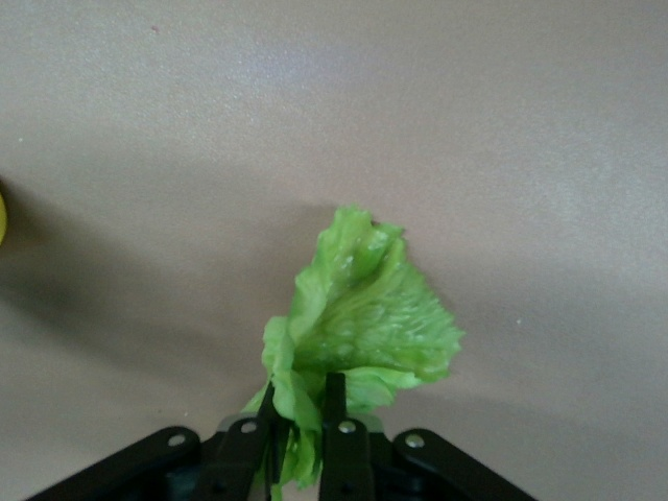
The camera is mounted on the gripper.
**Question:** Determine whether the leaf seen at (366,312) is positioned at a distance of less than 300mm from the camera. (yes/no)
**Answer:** Yes

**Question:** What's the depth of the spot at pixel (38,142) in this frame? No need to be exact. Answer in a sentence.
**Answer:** From the look of it, the spot at pixel (38,142) is 159mm from the camera.

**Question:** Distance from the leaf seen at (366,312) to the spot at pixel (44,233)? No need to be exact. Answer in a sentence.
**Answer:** From the spot at pixel (44,233) to the leaf seen at (366,312) it is 136mm.

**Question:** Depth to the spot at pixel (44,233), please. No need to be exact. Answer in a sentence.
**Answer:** Along the camera's viewing axis, the spot at pixel (44,233) is 165mm out.

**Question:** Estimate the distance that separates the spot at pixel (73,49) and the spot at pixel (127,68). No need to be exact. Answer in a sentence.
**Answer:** From the spot at pixel (73,49) to the spot at pixel (127,68) it is 22mm.

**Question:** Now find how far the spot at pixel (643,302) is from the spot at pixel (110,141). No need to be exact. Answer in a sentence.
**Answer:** distance from the spot at pixel (110,141) to the spot at pixel (643,302) is roughly 222mm

